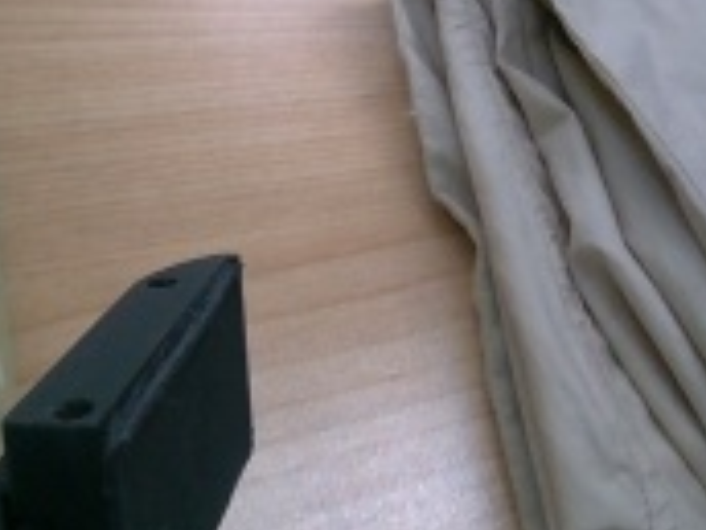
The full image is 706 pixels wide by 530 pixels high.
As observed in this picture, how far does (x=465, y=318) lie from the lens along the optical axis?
7.31 inches

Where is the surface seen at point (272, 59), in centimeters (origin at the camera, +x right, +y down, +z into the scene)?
(-1.9, -5.1, 22.6)

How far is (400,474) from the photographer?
0.543ft

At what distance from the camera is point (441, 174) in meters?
0.195

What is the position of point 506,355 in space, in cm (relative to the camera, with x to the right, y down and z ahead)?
(3.0, 1.7, 17.0)

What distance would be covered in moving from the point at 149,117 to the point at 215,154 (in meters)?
0.019

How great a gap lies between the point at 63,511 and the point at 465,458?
108 millimetres

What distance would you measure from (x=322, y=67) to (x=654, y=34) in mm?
83

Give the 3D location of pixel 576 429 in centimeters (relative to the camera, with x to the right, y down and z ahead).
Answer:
(3.7, 2.7, 14.5)

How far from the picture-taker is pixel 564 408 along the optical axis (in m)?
0.147

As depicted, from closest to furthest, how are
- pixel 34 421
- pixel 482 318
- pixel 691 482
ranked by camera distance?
pixel 34 421 < pixel 691 482 < pixel 482 318

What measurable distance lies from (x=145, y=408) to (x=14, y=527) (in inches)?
0.50

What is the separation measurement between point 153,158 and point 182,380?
0.129 meters

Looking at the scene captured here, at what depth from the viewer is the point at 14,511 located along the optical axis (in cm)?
7.1

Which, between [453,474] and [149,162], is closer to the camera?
[453,474]

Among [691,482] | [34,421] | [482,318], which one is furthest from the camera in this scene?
[482,318]

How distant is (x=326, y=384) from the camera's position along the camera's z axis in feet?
0.576

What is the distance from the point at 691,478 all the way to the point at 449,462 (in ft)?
0.145

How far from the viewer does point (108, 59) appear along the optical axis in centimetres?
22.3

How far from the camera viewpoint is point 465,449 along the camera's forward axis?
0.169 metres

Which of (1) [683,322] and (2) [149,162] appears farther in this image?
(2) [149,162]

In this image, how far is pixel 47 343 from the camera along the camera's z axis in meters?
0.179

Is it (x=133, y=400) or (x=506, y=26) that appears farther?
(x=506, y=26)
